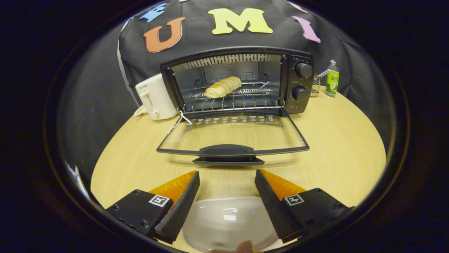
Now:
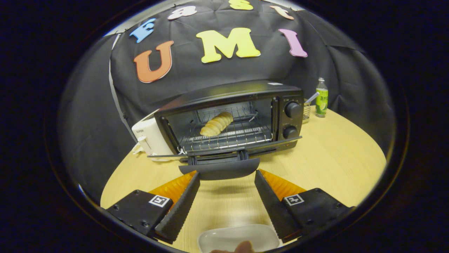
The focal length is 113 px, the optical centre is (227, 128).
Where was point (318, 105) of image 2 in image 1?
[328, 84]
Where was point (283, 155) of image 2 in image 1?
[291, 118]
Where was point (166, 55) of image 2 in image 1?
[177, 29]
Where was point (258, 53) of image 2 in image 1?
[270, 31]
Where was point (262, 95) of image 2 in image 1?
[272, 50]
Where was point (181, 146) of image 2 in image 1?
[185, 104]
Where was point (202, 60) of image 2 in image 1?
[213, 32]
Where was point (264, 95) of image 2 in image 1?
[273, 51]
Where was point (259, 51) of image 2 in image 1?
[271, 29]
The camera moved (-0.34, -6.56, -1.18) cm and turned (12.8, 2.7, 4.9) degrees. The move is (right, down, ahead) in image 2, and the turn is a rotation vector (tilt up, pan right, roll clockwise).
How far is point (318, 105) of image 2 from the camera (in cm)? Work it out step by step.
Same point in image 1: (328, 84)
Lens distortion: too large to triangulate
Depth by eye ≈ 38.3 cm
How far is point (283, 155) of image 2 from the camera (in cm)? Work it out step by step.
Same point in image 1: (291, 118)
Lens distortion: too large to triangulate
Depth by eye ≈ 27.2 cm
